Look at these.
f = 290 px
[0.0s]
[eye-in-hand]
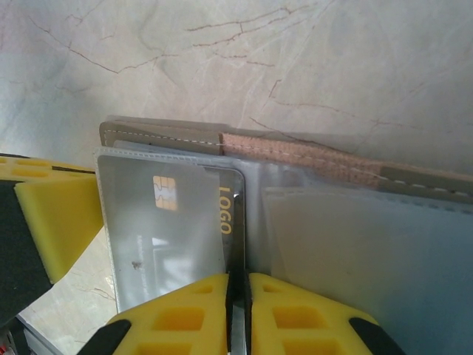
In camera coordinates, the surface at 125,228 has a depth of 106 mm.
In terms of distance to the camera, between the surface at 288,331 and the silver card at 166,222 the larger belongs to the silver card at 166,222.
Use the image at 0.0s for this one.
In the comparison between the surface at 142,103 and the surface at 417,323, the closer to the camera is the surface at 417,323.
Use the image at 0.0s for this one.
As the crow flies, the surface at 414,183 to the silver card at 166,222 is 72 mm.
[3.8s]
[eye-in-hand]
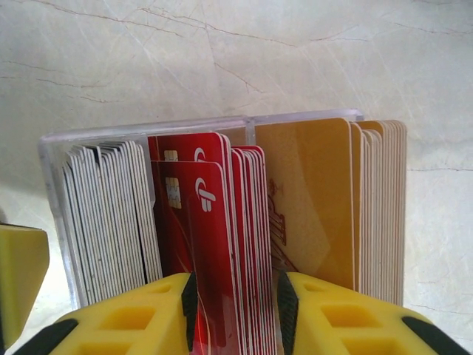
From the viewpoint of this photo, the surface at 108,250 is 87 mm away.
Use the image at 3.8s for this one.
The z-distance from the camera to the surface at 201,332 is 97 mm.
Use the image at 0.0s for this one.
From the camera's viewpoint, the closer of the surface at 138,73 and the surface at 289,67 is the surface at 289,67.
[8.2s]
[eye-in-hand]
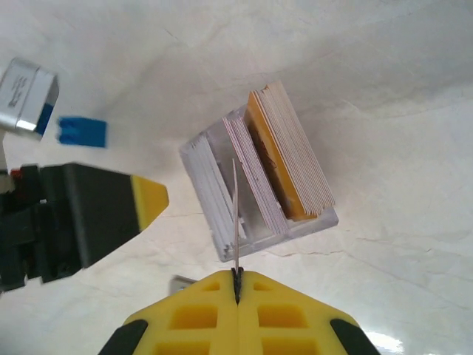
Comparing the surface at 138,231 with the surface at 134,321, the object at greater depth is the surface at 138,231.
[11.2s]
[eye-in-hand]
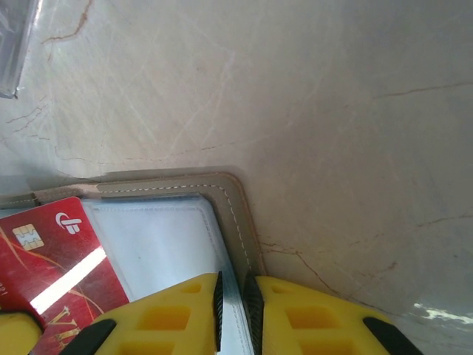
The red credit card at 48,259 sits 125 mm from the camera.
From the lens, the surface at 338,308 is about 67 mm away.
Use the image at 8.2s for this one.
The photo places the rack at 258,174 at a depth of 196 mm.
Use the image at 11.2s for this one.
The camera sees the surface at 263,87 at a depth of 65 mm.
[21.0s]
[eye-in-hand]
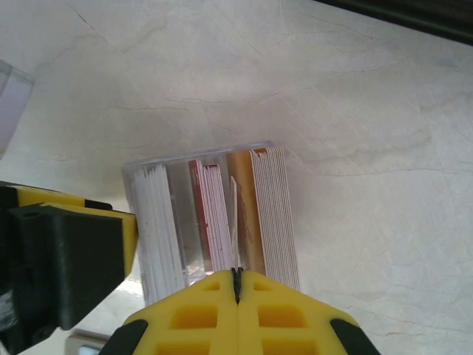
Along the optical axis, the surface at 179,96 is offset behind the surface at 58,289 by 92 mm.
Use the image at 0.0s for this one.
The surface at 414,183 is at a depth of 61 mm.
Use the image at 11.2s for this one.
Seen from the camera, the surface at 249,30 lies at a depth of 61 mm.
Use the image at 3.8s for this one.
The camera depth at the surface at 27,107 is 129 mm.
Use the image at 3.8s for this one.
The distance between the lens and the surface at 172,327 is 63 mm.
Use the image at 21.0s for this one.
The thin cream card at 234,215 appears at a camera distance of 158 mm.
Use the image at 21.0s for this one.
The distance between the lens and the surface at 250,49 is 218 mm.
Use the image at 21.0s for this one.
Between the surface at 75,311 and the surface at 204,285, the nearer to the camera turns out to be the surface at 204,285.
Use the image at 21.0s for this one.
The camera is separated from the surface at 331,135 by 216 mm.
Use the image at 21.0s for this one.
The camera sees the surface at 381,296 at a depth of 221 mm.
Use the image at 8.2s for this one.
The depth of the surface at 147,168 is 320 mm.
